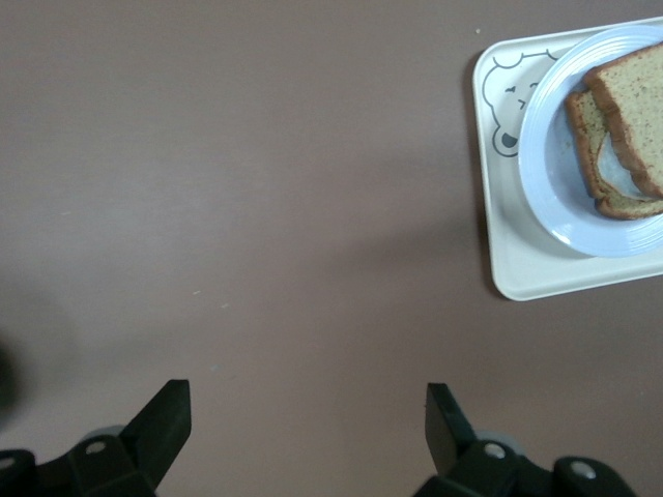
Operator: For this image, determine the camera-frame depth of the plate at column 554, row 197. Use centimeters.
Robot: 40.4 centimeters
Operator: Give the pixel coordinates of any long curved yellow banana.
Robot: I don't see the long curved yellow banana anywhere in the frame.
